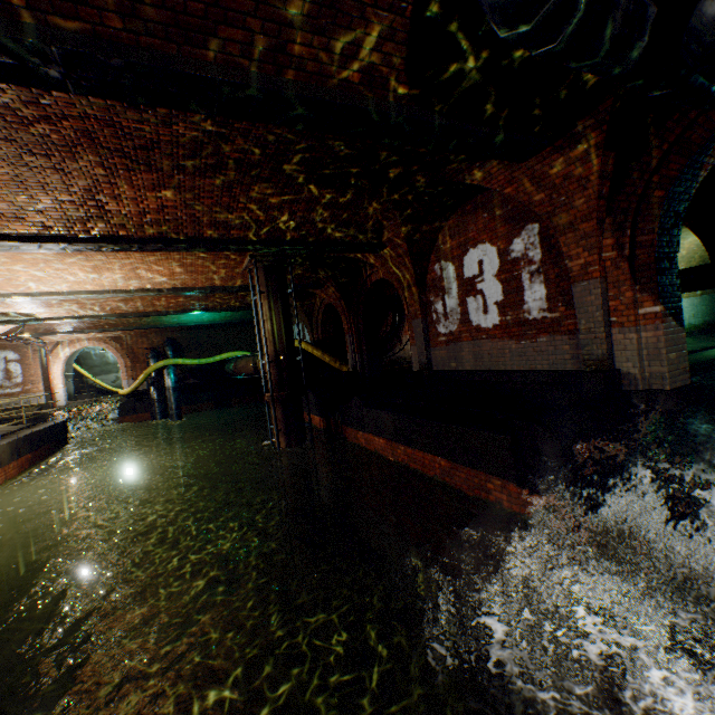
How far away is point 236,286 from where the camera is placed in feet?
42.7

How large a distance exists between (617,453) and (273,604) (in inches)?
385

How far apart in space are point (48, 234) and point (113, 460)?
19.7 meters

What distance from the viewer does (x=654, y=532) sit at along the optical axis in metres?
3.96

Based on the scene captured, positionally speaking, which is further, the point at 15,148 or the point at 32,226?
the point at 32,226

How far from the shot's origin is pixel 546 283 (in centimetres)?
697

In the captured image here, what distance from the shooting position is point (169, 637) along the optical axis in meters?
9.46

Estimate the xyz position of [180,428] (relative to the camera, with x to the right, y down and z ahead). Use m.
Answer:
(-10.29, 4.12, 20.77)

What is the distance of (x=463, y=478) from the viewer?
6.46 metres

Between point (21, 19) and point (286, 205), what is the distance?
4.78 metres

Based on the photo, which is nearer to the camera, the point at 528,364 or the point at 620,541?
the point at 620,541

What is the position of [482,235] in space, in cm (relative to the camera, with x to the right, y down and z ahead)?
(288, -283, 827)

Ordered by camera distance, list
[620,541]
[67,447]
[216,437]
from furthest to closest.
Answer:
1. [216,437]
2. [67,447]
3. [620,541]

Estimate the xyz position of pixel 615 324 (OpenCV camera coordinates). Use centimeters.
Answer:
(422, -54, 586)

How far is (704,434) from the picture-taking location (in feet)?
15.2

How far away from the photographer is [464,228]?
8.75 metres

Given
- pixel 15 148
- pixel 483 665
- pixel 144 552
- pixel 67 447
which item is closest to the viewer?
pixel 15 148

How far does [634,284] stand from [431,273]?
201 inches

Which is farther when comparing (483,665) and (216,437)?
(216,437)

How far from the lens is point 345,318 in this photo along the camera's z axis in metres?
15.1

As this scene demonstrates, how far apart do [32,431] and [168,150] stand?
1394 centimetres

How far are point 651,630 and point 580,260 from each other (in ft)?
17.0

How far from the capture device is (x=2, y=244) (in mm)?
6566
